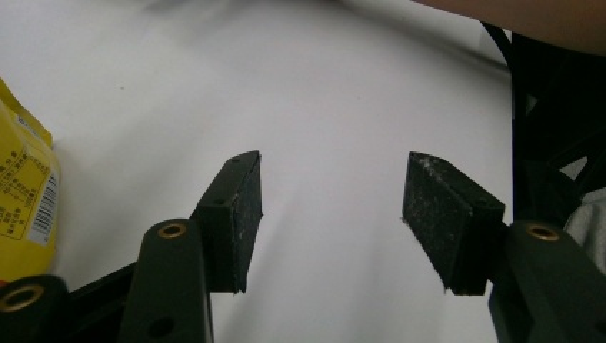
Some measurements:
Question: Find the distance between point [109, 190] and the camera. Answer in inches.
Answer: It's roughly 6.3 inches from the lens.

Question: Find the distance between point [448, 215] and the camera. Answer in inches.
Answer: It's roughly 3.1 inches from the lens.

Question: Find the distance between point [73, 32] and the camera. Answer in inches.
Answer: It's roughly 7.9 inches from the lens.

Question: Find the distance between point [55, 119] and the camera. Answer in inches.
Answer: It's roughly 6.7 inches from the lens.

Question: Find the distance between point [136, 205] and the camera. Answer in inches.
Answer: It's roughly 6.3 inches from the lens.

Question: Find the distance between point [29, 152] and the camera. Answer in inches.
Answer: It's roughly 4.6 inches from the lens.

